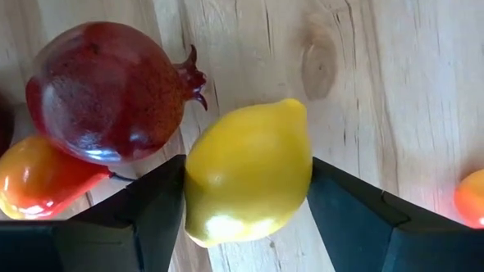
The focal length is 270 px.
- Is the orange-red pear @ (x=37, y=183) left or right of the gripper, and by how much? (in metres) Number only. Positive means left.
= 0.071
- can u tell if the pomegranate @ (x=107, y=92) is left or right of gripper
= left
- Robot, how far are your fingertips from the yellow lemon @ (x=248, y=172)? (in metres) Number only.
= 0.028
